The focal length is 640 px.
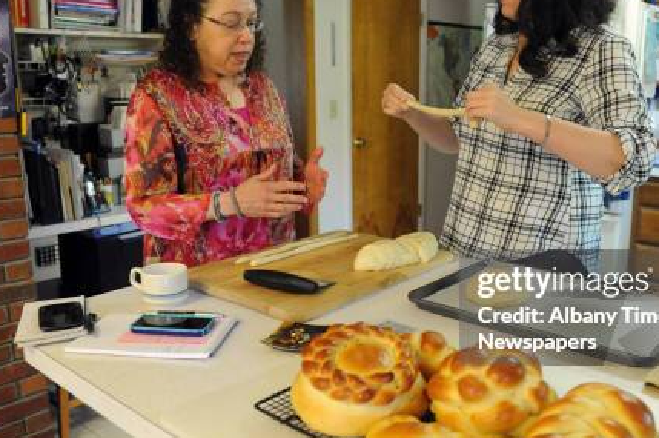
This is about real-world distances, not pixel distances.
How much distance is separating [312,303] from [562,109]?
2.15 feet

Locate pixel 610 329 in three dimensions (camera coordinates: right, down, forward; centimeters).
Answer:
(43, 17, 95)

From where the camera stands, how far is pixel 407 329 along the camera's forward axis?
1.04m

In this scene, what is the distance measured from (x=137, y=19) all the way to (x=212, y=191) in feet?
4.52

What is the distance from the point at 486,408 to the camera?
0.63 metres

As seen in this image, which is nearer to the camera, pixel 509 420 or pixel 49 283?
pixel 509 420

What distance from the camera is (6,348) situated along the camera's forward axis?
212 cm

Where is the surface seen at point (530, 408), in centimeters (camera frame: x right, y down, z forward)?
(20, 19, 64)

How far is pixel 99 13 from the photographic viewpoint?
7.97 ft

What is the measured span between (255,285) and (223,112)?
471mm

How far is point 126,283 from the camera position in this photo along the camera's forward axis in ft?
7.88

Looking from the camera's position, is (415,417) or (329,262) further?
(329,262)

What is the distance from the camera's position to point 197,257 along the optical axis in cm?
146

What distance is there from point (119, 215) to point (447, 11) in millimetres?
3276

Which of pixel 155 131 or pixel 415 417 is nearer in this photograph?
pixel 415 417

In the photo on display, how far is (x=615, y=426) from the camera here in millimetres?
580

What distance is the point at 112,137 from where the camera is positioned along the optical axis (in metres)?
2.49

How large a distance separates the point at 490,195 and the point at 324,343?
2.48 ft

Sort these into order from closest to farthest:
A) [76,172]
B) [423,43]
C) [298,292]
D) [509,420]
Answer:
[509,420], [298,292], [76,172], [423,43]

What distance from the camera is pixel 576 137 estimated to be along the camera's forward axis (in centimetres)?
116

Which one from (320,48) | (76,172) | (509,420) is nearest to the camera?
(509,420)

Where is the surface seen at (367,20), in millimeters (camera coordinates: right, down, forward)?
(250, -1282, 4088)

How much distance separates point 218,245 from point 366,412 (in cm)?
87
